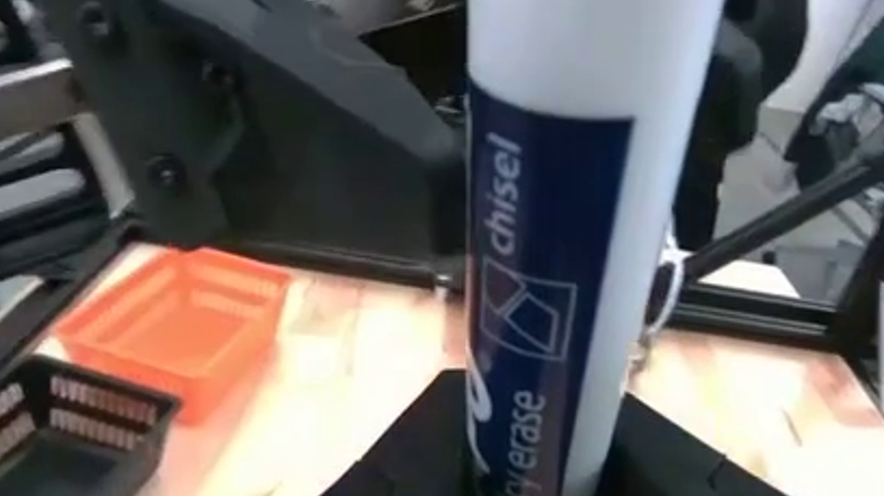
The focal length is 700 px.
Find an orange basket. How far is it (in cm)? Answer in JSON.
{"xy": [174, 332], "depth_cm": 57.3}
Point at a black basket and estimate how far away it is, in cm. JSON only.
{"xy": [14, 481], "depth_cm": 42.4}
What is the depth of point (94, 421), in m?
0.45
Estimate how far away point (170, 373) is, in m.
0.45
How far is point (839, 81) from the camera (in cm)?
234.2
